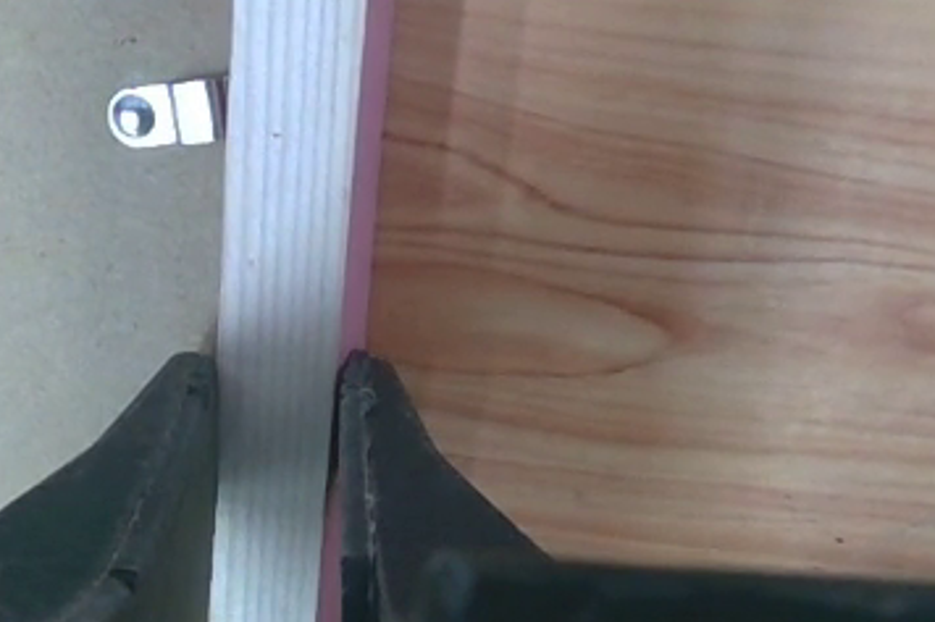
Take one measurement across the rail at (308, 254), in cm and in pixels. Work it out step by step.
Actual size ≈ 1.8 cm
Edge pixels: (224, 250), (363, 257)
Apparent size = √((363 - 224)² + (257 - 250)²) = 139 px
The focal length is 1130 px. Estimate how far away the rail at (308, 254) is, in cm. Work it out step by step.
Depth = focal length · actual size / apparent size = 1130 · 1.8 / 139 = 14.6 cm
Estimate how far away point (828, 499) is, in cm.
14.7
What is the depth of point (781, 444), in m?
0.146
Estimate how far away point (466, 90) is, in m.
0.143
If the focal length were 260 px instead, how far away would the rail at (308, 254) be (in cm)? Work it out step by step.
Depth = focal length · actual size / apparent size = 260 · 1.8 / 139 = 3.4 cm
